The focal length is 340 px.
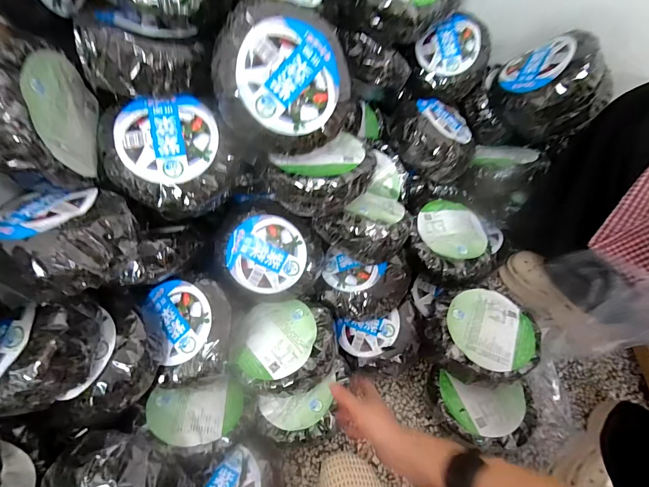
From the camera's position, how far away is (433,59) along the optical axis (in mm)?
735

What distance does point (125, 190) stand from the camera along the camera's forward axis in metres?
0.471

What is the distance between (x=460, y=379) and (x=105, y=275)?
0.593 m

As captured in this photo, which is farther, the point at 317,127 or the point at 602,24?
the point at 602,24

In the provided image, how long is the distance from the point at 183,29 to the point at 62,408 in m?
0.572

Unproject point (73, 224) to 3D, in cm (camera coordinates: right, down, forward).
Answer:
(-30.6, -2.3, 41.6)

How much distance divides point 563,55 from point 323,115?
1.750 feet

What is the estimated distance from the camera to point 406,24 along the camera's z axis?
548 mm

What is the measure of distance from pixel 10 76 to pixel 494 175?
78.7 cm

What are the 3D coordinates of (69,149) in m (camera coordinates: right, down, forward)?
(-0.326, -0.121, 0.436)

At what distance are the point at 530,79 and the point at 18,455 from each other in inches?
41.59

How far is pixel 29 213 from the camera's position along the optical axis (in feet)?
1.403

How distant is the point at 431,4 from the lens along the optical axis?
1.796 feet

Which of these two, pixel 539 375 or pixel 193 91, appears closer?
pixel 193 91

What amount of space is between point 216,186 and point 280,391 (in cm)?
34.8

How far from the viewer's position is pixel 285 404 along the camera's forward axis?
0.629 metres

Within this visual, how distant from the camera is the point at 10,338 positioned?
0.418 metres

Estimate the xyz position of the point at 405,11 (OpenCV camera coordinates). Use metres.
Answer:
(0.125, -0.359, 0.527)

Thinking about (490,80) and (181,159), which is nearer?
(181,159)

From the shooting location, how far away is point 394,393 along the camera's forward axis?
0.709m

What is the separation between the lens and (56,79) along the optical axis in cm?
42.8

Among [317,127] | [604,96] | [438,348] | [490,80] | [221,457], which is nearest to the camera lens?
[317,127]

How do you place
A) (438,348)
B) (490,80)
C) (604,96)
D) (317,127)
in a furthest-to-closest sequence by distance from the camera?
1. (490,80)
2. (604,96)
3. (438,348)
4. (317,127)
